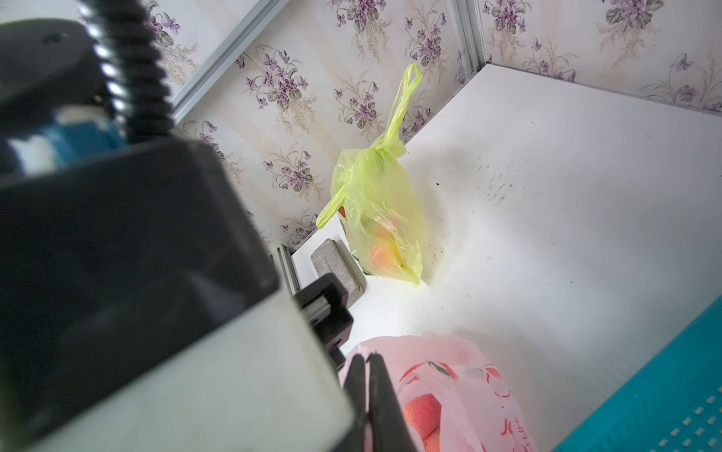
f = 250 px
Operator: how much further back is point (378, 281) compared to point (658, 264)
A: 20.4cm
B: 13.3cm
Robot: A
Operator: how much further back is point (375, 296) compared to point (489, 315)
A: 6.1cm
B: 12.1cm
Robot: B
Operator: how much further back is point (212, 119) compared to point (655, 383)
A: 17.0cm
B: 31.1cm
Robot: B
